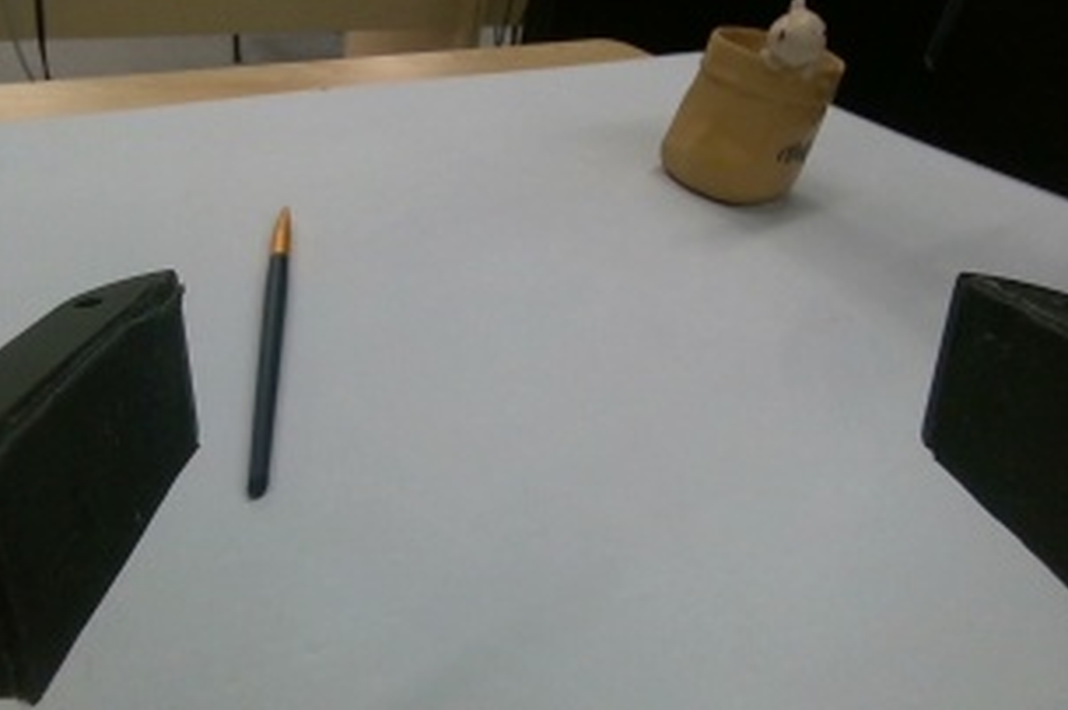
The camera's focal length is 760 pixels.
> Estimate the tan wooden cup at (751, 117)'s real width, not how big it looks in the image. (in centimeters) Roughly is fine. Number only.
7
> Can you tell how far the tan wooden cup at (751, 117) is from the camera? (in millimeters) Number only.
388
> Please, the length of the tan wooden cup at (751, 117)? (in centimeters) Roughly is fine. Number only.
10
